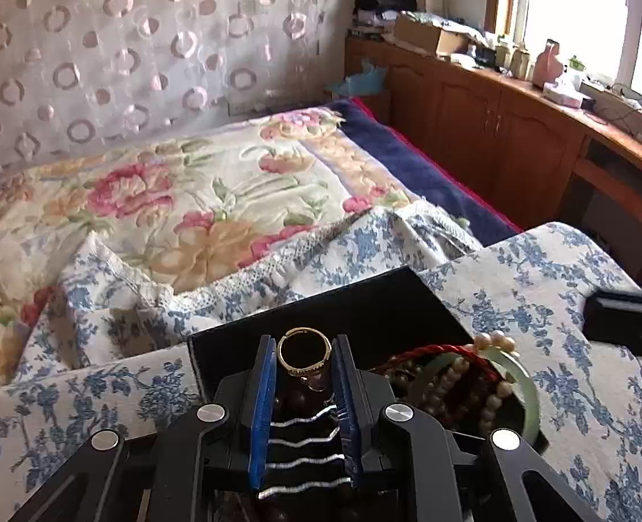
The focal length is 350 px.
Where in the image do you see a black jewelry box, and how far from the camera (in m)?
[363,310], 0.190 m

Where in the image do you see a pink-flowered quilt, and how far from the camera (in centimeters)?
(203, 191), 87.9 centimeters

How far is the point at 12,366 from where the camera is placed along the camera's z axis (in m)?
0.418

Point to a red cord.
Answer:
(442, 348)

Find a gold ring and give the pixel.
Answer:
(304,349)

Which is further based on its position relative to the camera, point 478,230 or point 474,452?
point 478,230

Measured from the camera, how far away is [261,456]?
7.6 cm

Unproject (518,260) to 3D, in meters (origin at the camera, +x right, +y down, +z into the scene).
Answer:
(0.184, 0.000, 0.289)

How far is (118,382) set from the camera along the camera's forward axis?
188 mm

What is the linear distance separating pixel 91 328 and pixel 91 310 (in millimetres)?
49

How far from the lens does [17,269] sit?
1.944ft

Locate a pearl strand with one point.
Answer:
(494,399)

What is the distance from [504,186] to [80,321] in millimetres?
1487

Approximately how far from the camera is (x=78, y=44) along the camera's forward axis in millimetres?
1157

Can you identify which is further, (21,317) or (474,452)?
(21,317)

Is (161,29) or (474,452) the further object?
(161,29)

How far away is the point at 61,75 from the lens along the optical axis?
1.201 meters

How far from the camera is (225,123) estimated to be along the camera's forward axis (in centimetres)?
186.9

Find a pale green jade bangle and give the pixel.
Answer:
(525, 379)

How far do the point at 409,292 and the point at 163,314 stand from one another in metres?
0.405

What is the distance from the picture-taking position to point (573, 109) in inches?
39.00

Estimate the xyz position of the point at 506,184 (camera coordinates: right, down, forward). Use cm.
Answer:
(77.4, -31.4, 129.3)

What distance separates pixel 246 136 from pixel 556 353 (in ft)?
3.649
